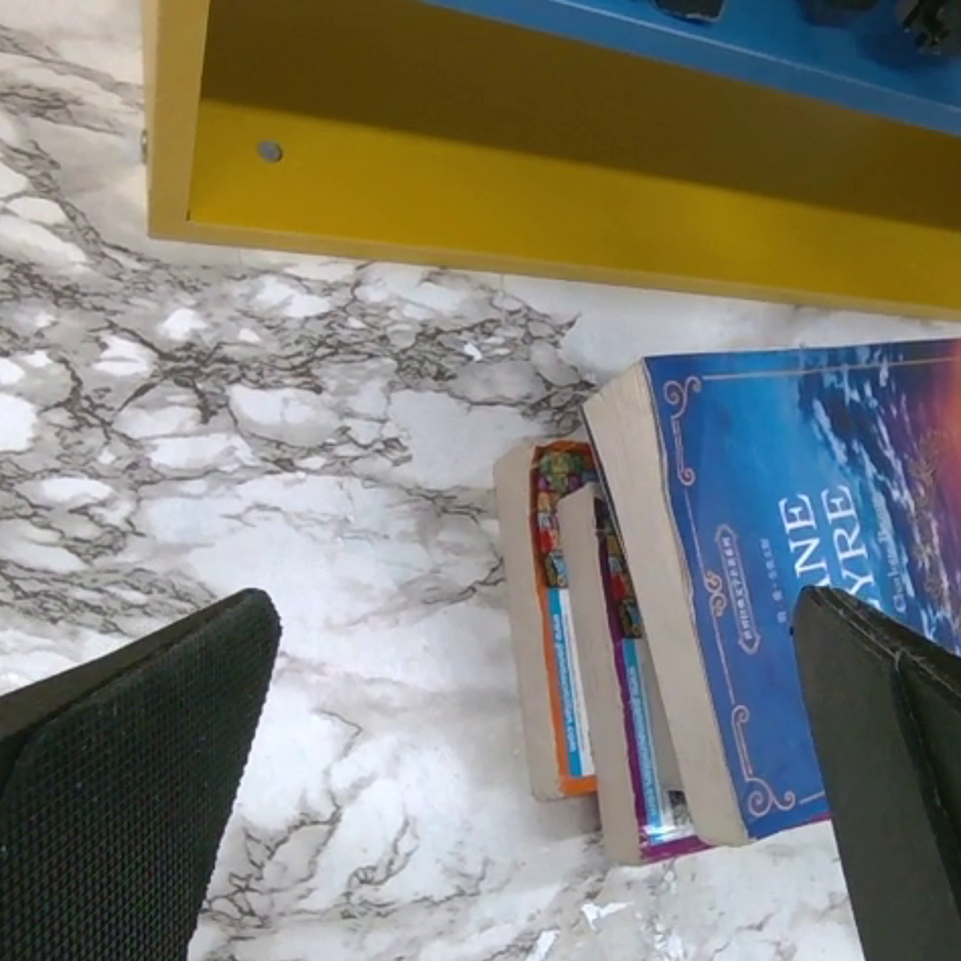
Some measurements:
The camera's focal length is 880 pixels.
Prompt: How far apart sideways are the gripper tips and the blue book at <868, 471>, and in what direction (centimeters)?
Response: Right 11.0cm.

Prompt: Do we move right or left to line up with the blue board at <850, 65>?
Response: Right.

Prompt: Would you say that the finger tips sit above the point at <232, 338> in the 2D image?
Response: No.

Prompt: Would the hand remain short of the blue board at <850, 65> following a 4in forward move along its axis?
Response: Yes.

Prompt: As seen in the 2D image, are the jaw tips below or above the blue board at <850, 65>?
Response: Below.

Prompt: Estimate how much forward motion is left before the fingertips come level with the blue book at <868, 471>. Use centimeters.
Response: Approximately 11.9cm.

